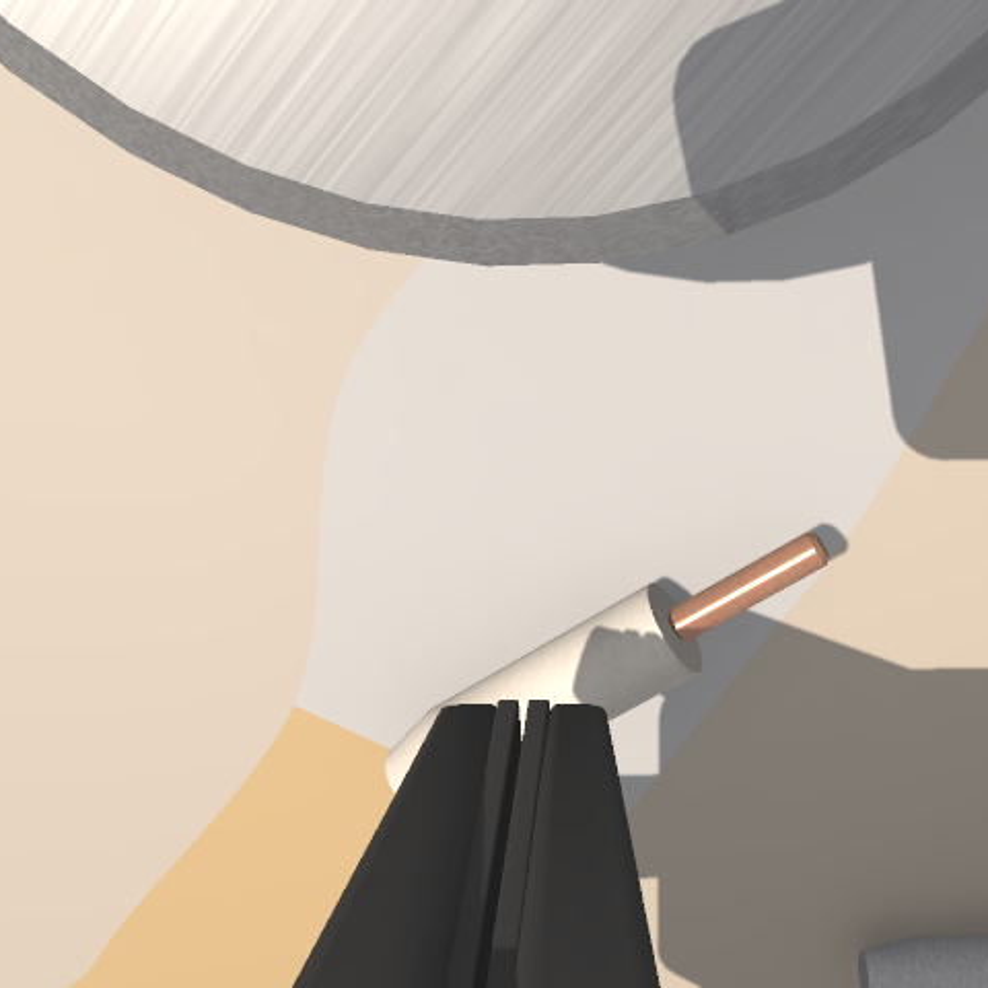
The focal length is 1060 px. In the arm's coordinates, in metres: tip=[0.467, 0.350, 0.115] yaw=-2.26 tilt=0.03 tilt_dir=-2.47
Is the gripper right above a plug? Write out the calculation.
Plug: pixel (624, 647)
Spot straight below the gripper: (544, 556)
Error right in the image ~ 0.009 m
Error up in the image ~ -0.004 m
Image right, in the arm's axes = (cos(yaw), sin(yaw)) = (cos(-2.26), sin(-2.26)) = (-0.636, -0.772)
Image up, in the arm's axes = (-sin(yaw), cos(yaw)) = (0.772, -0.636)
Move = error right * image right + error up * image up = 0.009 * (-0.636, -0.772) + (-0.004) * (0.772, -0.636) = (-0.009, -0.004) m
Goal = tip + move = (0.467, 0.350) + (-0.009, -0.004) = (0.458, 0.346) m
Length of the move = sqrt((-0.009)**2 + (-0.004)**2) = 0.010 m
Lined up (within 0.02 m)? 0.010 < 0.02, so yes
